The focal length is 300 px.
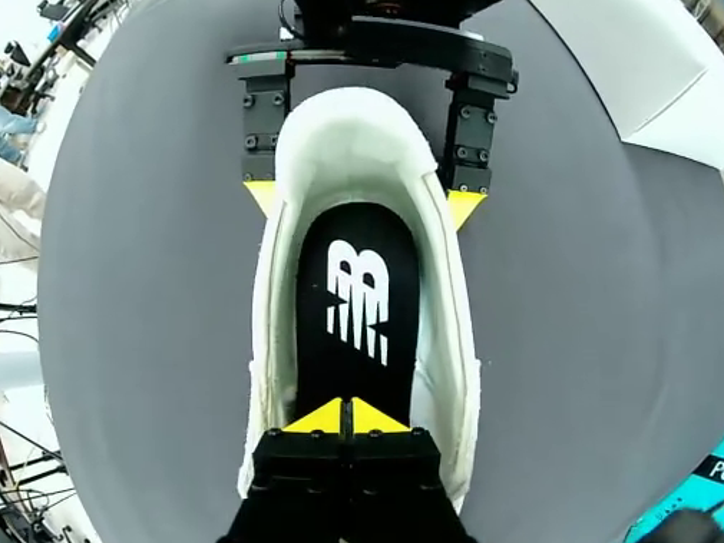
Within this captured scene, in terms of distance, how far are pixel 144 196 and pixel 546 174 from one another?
32.5cm

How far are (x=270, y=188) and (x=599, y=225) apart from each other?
9.02 inches

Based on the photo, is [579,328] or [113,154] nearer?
[579,328]

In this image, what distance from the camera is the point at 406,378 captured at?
5.33 inches

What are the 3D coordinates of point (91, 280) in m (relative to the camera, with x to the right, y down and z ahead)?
(-0.257, 0.003, 0.201)

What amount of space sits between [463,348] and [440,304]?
0.061 ft

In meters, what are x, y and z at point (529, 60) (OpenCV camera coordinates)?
(0.161, -0.203, 0.201)

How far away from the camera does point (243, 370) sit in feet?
0.589

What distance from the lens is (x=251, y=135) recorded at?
0.123 m

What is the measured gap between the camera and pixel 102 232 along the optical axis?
20.6cm

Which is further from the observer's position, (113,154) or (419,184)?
(113,154)

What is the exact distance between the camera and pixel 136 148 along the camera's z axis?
0.712 feet

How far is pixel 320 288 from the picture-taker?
14.1 centimetres

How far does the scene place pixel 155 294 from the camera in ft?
0.630

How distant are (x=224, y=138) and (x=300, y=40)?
0.133 meters

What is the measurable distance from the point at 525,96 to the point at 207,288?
292mm

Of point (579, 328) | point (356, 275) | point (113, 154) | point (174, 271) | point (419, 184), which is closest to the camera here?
point (419, 184)

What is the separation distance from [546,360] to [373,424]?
144mm

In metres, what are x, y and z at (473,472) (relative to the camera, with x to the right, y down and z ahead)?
(0.078, 0.133, 0.160)

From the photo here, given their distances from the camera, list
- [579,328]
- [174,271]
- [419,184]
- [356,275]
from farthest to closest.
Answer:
[174,271]
[579,328]
[356,275]
[419,184]

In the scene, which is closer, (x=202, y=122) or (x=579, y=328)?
(x=579, y=328)

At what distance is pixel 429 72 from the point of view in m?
0.203

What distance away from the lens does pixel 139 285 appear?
194 millimetres
